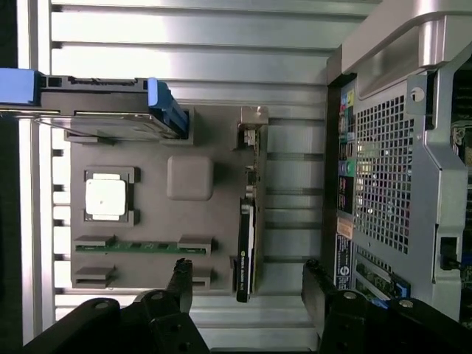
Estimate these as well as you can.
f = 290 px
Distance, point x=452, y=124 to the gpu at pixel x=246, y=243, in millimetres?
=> The straight-line distance between point x=452, y=124 and the gpu at pixel x=246, y=243 is 265 millimeters.
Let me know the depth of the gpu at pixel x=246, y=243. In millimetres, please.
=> The gpu at pixel x=246, y=243 has a depth from the camera of 255 millimeters.
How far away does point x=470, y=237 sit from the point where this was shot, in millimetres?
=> In camera coordinates, point x=470, y=237 has a depth of 323 millimeters.
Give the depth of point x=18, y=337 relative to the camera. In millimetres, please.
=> Along the camera's viewing axis, point x=18, y=337 is 340 millimeters out.
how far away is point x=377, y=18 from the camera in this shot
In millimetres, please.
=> The z-distance from the camera to point x=377, y=18 is 211 millimeters.
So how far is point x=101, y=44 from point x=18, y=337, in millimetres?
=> The Euclidean distance from point x=101, y=44 to point x=18, y=337 measures 355 millimeters.
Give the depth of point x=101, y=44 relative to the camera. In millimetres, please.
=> The distance between the lens and point x=101, y=44 is 324 millimeters.
